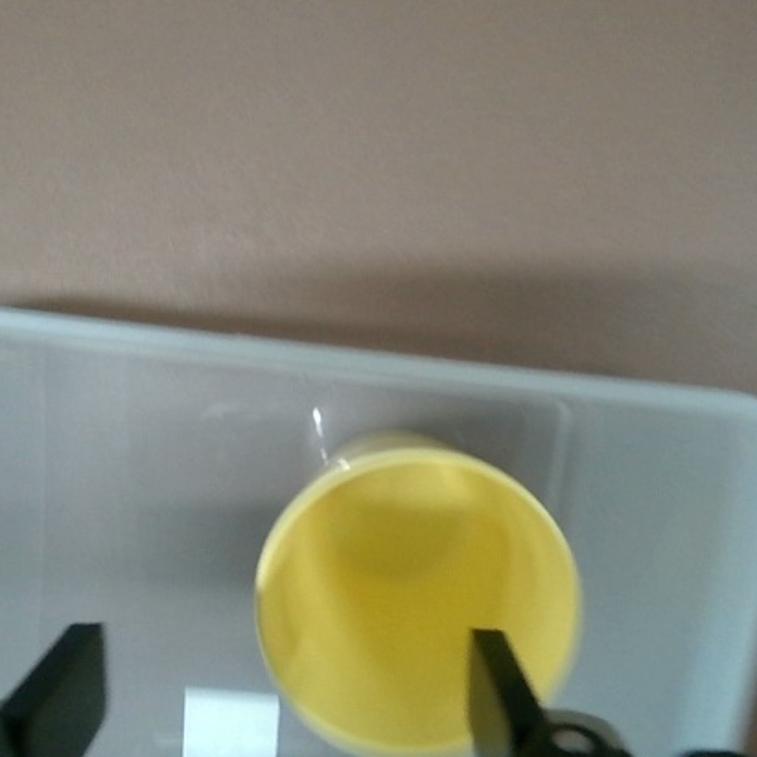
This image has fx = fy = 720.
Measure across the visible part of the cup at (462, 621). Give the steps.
True size ~ 7.9 cm
Endpoints: (263, 555), (574, 659)
Size in pixels = sqrt((574 - 263)**2 + (659 - 555)**2) = 328 px
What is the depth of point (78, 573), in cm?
26.0
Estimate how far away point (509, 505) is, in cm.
19.5
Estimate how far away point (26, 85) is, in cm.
23.8
